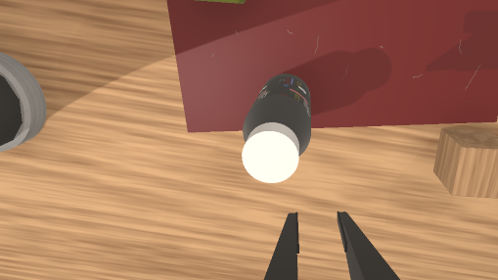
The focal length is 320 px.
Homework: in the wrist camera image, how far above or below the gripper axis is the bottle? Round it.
up by 1 in
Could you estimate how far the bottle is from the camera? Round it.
7 in
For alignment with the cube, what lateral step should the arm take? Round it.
right by 5 in
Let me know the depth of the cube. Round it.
10 in
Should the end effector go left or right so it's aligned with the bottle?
left
